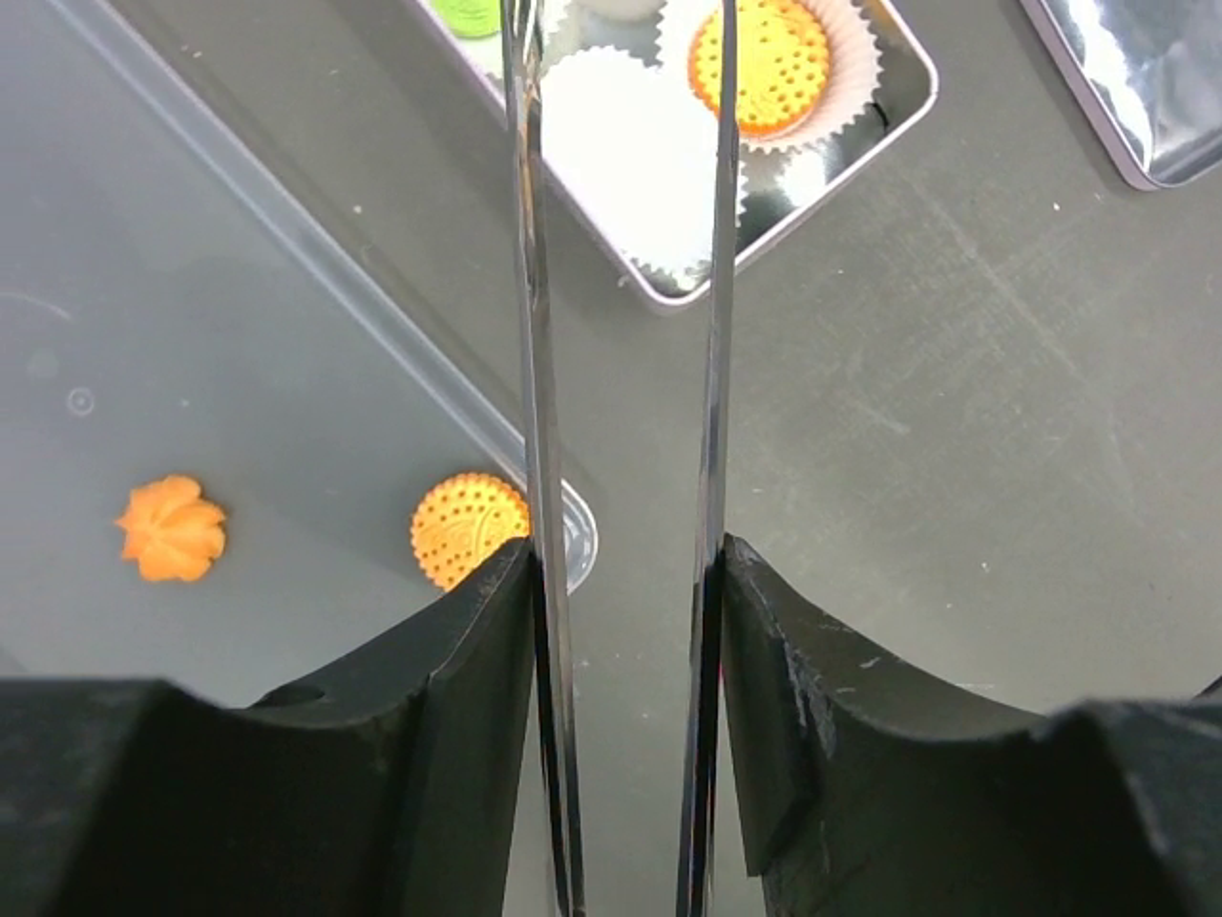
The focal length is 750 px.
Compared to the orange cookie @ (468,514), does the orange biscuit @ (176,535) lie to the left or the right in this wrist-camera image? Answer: Left.
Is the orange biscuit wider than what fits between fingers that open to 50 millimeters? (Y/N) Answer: N.
